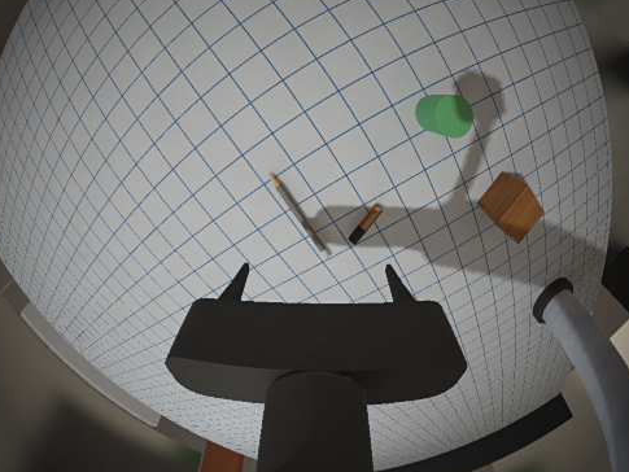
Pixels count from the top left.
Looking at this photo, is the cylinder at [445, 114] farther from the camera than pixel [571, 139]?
no

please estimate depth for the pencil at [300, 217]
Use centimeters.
24.5 centimeters from the camera.

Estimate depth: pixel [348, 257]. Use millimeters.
About 274 millimeters.

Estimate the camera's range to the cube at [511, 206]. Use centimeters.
Estimated at 19.3 centimeters.

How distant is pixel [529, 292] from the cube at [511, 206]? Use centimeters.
Roughly 22.2 centimeters in a straight line.

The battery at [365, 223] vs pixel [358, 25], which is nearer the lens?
Pixel [358, 25], it seems.

